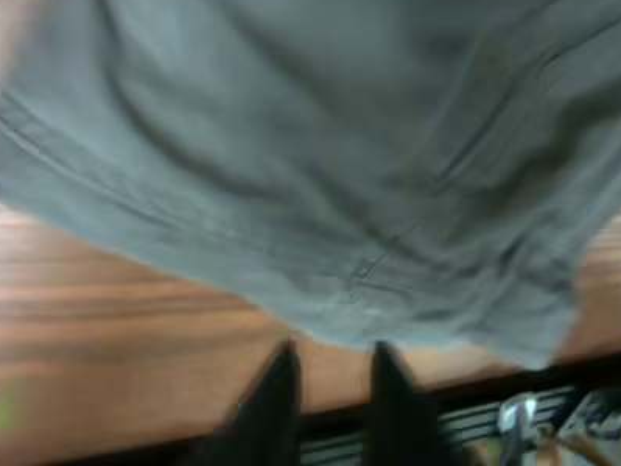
[request] I want to point straight at the cloth at (x=343, y=102). In my camera view, up or down?
[reply] Needs to go up.
[request] How far does the TCP still need to travel forward to reach the level of the cloth at (x=343, y=102)?
[reply] 12.2 cm along the approach axis.
